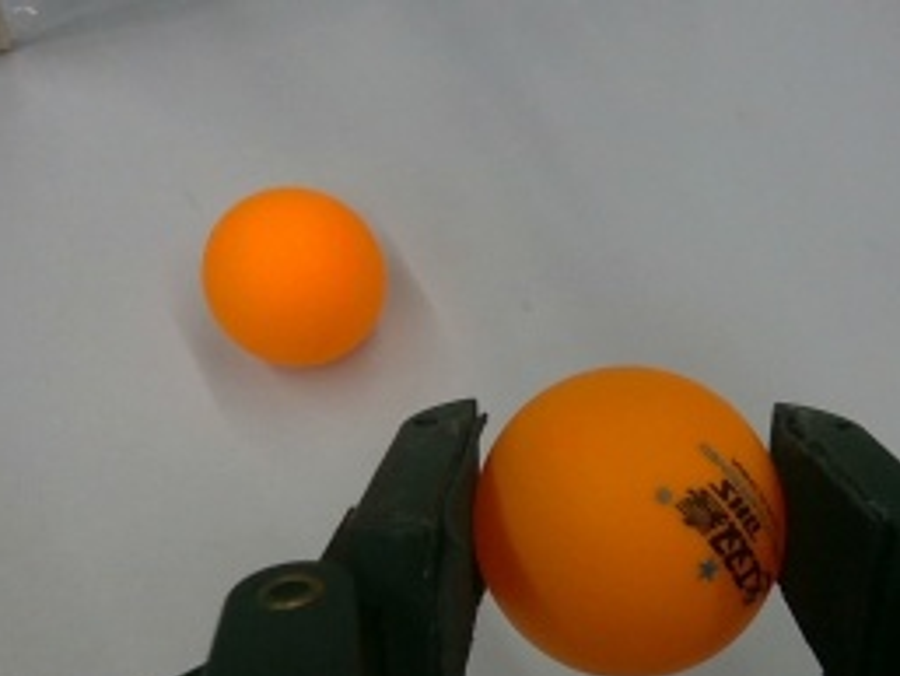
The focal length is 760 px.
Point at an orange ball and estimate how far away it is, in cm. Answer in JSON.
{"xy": [292, 253], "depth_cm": 15.6}
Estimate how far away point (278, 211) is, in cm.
16.0
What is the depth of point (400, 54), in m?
0.221
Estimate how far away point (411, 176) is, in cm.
20.8
